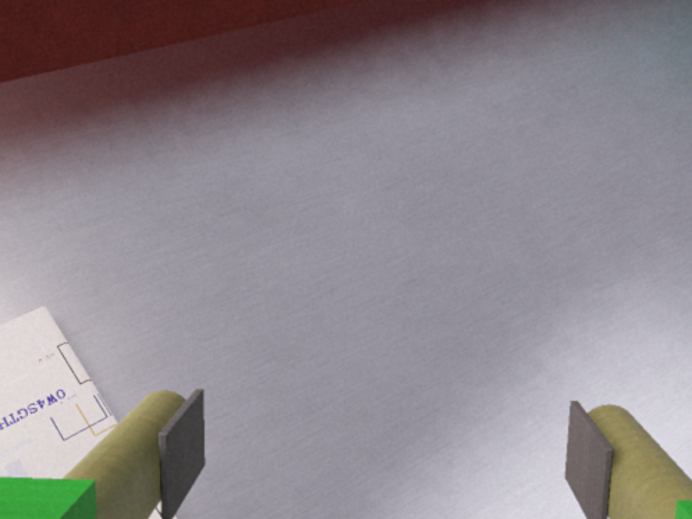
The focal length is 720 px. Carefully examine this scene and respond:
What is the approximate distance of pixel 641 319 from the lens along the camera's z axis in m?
0.44

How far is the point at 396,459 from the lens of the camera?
358mm

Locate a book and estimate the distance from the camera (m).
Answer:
[43,429], 0.331 m

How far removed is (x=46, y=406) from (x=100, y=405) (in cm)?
2.4

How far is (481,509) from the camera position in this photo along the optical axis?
34.8cm

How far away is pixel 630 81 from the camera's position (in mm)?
583

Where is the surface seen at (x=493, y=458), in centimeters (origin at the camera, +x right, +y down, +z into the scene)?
(7.6, 10.2, 36.6)

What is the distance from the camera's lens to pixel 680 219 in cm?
49.5

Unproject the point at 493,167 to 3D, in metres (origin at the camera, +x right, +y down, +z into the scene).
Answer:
(0.102, -0.063, 0.497)

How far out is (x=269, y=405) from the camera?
0.36 metres

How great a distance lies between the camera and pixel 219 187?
448mm

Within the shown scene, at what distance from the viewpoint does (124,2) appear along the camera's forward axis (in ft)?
2.35

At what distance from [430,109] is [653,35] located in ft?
0.82

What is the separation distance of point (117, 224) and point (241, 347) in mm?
107

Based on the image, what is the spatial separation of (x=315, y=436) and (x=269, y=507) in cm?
4.2
